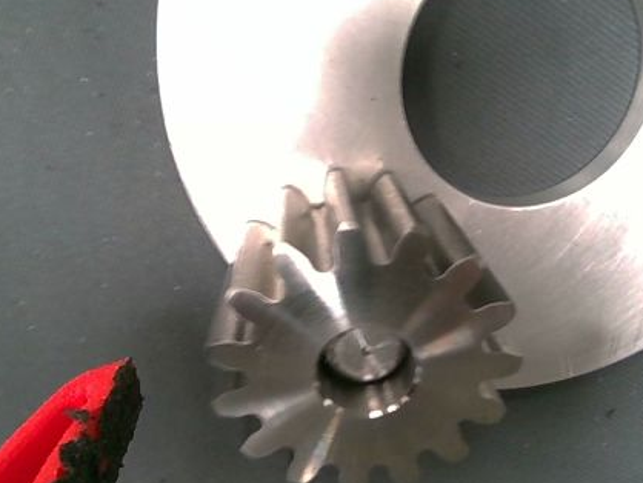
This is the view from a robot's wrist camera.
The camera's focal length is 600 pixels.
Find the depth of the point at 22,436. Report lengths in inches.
3.1 inches
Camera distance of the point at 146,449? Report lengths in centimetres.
14.6 centimetres
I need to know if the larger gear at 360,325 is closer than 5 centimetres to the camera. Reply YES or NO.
NO
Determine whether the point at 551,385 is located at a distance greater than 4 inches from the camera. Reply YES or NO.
YES
